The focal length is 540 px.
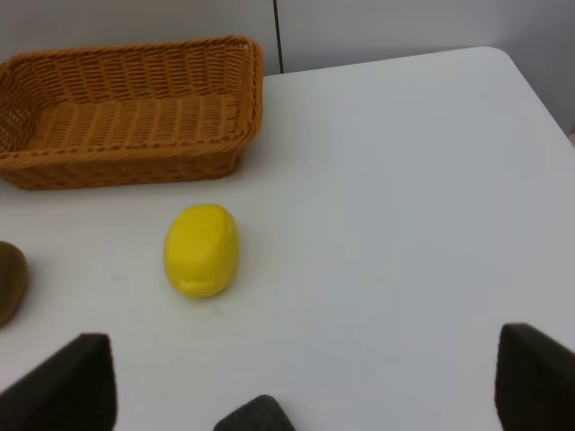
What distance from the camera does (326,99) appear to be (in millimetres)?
633

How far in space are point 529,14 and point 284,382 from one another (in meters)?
0.54

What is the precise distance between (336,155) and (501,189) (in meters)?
0.16

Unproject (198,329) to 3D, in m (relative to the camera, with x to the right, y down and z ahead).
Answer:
(-0.070, 0.089, 0.437)

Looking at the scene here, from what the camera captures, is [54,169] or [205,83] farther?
[205,83]

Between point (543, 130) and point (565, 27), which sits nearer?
point (543, 130)

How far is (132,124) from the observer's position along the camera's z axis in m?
0.63

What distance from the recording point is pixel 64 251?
19.86 inches

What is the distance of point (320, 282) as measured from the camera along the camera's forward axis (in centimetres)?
45.9

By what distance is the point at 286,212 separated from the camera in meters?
0.52

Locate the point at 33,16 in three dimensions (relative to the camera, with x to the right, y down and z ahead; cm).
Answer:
(-29.1, -23.4, 63.1)

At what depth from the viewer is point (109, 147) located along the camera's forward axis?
501 millimetres

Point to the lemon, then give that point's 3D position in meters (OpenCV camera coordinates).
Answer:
(202, 250), at (-0.064, 0.024, 0.420)

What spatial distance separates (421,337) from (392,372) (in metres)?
0.04

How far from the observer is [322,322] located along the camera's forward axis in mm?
432

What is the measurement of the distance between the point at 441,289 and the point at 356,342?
0.283 feet

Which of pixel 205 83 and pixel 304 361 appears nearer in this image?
pixel 304 361

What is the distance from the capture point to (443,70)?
0.65m
